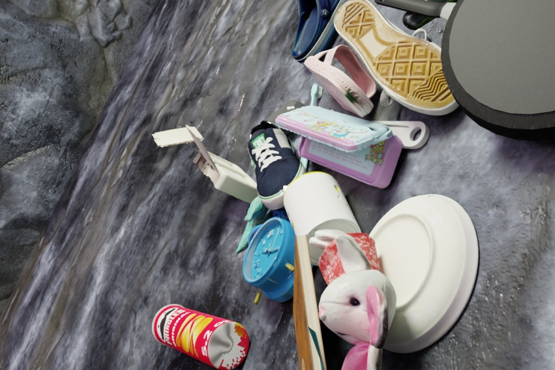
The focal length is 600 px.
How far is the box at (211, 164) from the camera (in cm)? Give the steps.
Edge pixels: (163, 130), (256, 198)
True span across the line of sight ~ 20.1 cm
Span in pixels = sqrt((256 - 163)**2 + (198 - 130)**2) = 115 px
Distance = focal length * true span / span in pixels = 600 * 20.1 / 115 = 104.9 cm
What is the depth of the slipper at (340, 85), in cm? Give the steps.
Edge pixels: (318, 52), (370, 113)
True span across the line of sight ~ 11.7 cm
Span in pixels = sqrt((370 - 318)**2 + (113 - 52)**2) = 80 px
Distance = focal length * true span / span in pixels = 600 * 11.7 / 80 = 87.8 cm
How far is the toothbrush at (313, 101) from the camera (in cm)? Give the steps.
Edge pixels: (317, 83), (306, 171)
True span across the line of sight ~ 14.8 cm
Span in pixels = sqrt((317 - 306)**2 + (171 - 83)**2) = 89 px
Distance = focal length * true span / span in pixels = 600 * 14.8 / 89 = 99.8 cm
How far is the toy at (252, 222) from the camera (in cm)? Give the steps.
Edge pixels: (259, 197), (237, 253)
True span across the line of sight ~ 9.6 cm
Span in pixels = sqrt((259 - 237)**2 + (253 - 197)**2) = 60 px
Distance = focal length * true span / span in pixels = 600 * 9.6 / 60 = 96.0 cm
